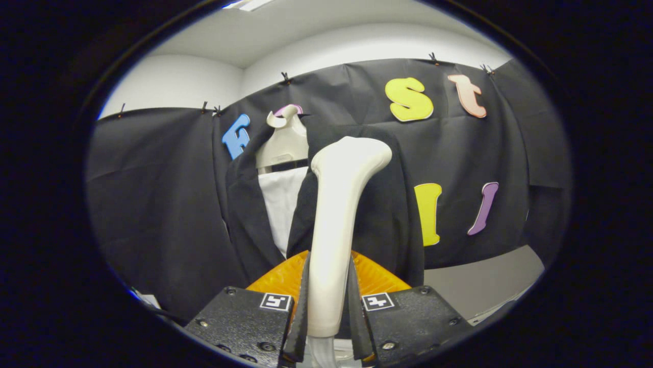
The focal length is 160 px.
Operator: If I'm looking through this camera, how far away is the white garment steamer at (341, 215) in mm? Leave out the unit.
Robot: 123
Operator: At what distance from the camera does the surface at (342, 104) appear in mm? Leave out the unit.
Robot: 659
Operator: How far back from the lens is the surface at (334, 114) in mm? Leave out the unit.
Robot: 671
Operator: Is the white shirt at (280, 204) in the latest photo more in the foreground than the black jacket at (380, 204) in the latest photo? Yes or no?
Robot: No.
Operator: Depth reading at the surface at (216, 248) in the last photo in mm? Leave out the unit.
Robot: 758
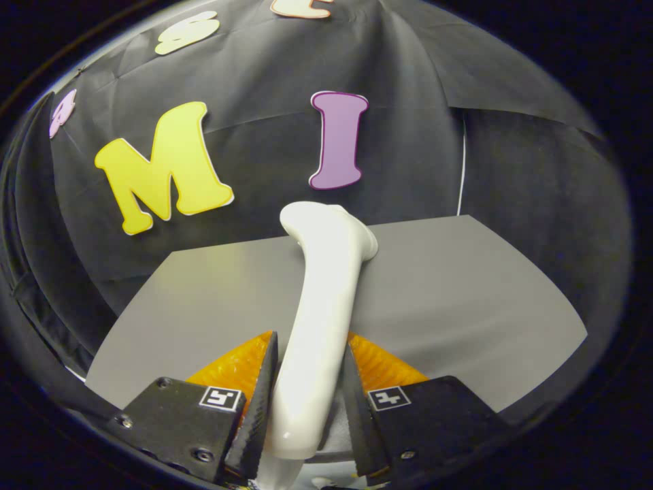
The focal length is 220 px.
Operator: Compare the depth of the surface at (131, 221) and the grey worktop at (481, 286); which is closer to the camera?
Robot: grey worktop at (481, 286)
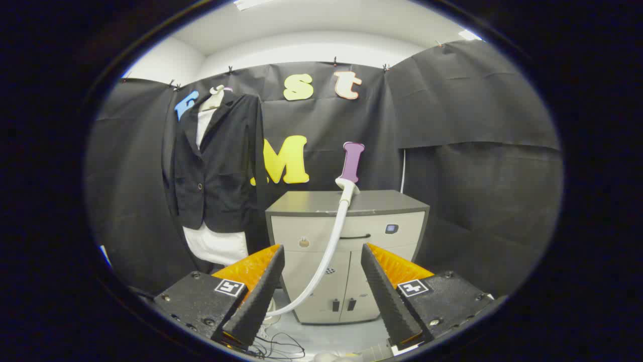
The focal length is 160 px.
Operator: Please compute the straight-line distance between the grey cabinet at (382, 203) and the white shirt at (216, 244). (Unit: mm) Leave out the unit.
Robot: 659
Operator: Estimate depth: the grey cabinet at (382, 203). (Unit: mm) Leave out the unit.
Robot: 542
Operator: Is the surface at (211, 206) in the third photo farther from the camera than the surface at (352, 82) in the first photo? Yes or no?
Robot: No.
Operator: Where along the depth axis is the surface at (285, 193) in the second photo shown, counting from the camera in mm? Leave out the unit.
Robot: 513
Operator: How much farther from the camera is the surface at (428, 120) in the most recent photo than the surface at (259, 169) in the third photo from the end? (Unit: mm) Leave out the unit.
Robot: 328
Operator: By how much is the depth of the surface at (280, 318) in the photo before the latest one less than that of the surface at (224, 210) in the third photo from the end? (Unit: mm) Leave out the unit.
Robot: 685
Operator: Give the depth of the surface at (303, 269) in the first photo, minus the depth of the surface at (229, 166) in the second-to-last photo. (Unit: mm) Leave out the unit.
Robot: -341
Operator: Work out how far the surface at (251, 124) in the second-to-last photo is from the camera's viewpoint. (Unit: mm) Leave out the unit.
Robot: 400
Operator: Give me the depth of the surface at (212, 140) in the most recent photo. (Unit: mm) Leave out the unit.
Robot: 485
